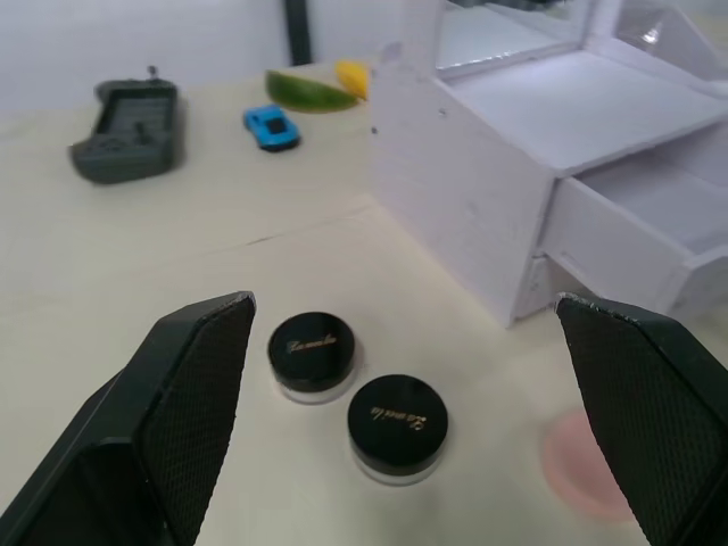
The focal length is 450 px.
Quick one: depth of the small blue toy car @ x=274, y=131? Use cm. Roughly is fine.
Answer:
Roughly 49 centimeters.
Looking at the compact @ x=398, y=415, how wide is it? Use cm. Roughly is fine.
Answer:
Roughly 5 centimeters.
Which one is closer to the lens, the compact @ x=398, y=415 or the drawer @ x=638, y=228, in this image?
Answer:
The drawer.
